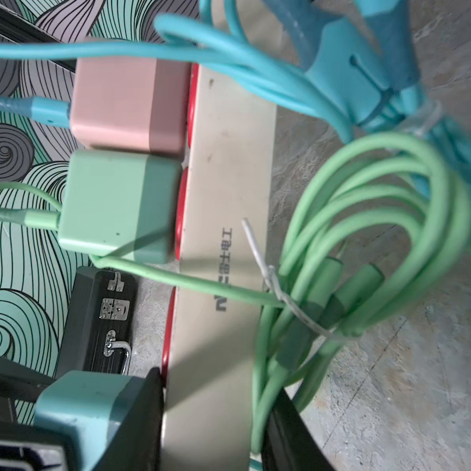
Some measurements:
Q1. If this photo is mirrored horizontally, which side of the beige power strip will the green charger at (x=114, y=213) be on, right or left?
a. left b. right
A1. b

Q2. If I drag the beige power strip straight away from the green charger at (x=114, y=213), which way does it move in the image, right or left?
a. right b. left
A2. a

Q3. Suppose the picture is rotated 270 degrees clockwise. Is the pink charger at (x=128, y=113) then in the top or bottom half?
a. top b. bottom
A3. b

